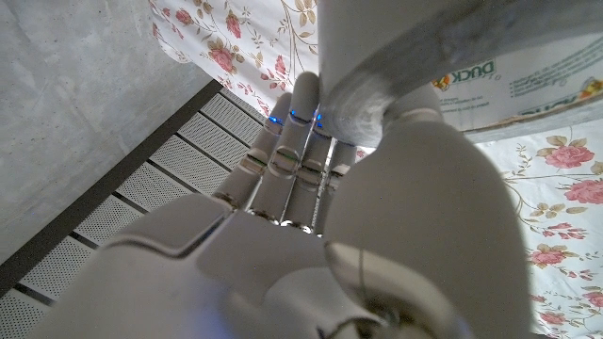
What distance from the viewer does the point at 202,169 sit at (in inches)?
40.63

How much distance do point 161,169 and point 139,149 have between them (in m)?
0.12

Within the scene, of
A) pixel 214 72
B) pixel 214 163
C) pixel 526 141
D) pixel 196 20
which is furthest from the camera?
pixel 214 163

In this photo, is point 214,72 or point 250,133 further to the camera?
point 250,133

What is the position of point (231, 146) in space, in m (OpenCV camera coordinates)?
(-0.362, -0.142, 1.135)

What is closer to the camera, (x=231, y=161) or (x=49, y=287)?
(x=49, y=287)

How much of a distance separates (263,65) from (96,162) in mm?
766

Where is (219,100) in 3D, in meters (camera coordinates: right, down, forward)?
(-0.439, -0.383, 1.163)

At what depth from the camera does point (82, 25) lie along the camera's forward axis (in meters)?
0.51

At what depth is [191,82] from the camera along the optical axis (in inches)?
39.85

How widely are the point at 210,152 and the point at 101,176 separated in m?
0.43

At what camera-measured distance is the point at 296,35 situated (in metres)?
0.38

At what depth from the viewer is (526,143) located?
0.33 metres

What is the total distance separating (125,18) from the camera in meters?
0.59

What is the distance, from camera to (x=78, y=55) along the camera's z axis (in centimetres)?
53.6

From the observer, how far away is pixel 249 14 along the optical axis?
0.40 meters

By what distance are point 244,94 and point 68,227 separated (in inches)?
31.89

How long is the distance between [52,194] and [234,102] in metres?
0.81

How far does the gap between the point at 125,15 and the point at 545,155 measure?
98.2 cm

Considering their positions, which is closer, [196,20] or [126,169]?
[196,20]

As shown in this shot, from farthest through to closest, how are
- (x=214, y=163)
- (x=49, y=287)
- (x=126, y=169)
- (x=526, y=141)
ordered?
(x=214, y=163) > (x=126, y=169) > (x=49, y=287) > (x=526, y=141)

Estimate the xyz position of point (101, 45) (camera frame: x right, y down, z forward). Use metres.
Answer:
(-0.536, -0.325, 0.570)

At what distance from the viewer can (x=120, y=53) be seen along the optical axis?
628 millimetres
